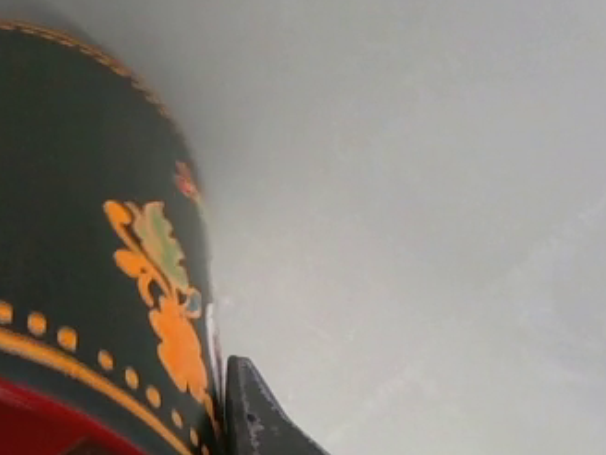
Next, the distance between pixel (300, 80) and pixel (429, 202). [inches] 1.9 inches
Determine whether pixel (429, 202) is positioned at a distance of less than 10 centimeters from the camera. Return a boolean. False
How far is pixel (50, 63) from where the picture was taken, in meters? 0.133 meters
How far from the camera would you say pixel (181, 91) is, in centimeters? 18.8 centimeters
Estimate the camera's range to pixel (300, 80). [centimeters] 18.9 centimeters
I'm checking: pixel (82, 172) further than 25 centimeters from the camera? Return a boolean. False
